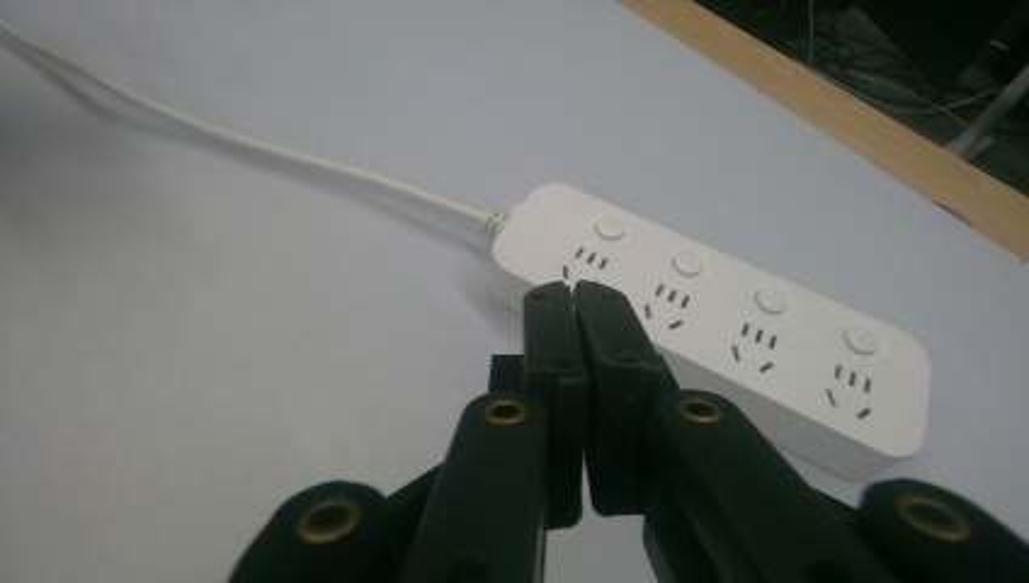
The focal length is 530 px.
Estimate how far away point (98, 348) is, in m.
0.241
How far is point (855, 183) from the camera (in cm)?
34.1
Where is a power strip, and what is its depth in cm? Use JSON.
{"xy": [816, 368], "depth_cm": 22.4}
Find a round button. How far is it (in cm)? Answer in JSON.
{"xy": [610, 227], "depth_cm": 26.2}
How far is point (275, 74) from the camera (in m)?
0.368
